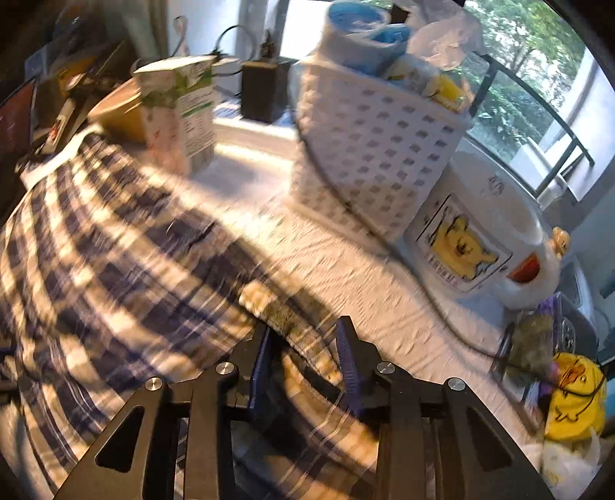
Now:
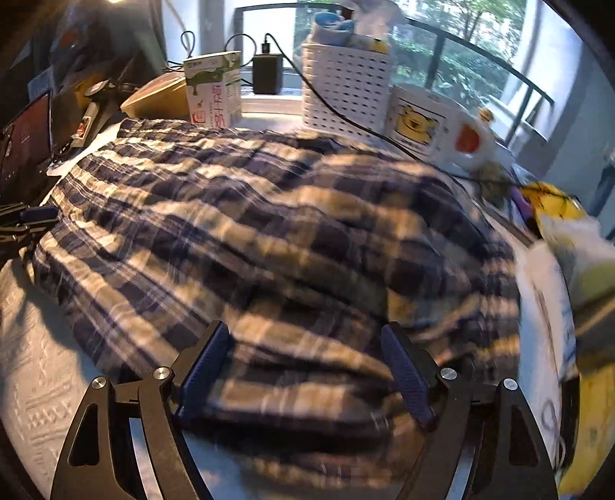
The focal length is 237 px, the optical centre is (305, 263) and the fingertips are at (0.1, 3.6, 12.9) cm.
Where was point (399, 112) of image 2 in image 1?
[444, 220]
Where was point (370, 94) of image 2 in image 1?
[406, 180]
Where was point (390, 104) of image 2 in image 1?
[432, 194]
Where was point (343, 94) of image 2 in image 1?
[359, 168]
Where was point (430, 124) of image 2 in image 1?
[485, 257]
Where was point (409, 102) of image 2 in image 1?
[466, 209]
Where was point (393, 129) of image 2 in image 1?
[425, 238]
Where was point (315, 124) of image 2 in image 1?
[305, 202]
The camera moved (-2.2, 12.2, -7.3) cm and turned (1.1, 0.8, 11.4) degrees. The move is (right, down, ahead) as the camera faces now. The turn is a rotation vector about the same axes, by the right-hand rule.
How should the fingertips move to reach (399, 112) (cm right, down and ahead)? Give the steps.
In image 1: (444, 220)
Lens distortion: too large to triangulate
Depth by eye ≈ 20.6 cm
Right of the camera ≈ 10.3 cm
Down from the camera ≈ -16.4 cm
Offset = (right, down, depth) − fingertips = (10.3, -16.4, 20.6) − (0.1, 3.6, 12.9) = (10.2, -20.0, 7.7) cm
Between the fingers? no
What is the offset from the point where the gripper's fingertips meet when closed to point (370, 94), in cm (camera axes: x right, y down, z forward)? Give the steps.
In image 1: (406, 180)
Lens distortion: too large to triangulate
Depth by eye ≈ 19.4 cm
Right of the camera ≈ 6.7 cm
Down from the camera ≈ -17.6 cm
Offset = (right, down, depth) − fingertips = (6.7, -17.6, 19.4) − (0.1, 3.6, 12.9) = (6.6, -21.2, 6.5) cm
Between the fingers? no
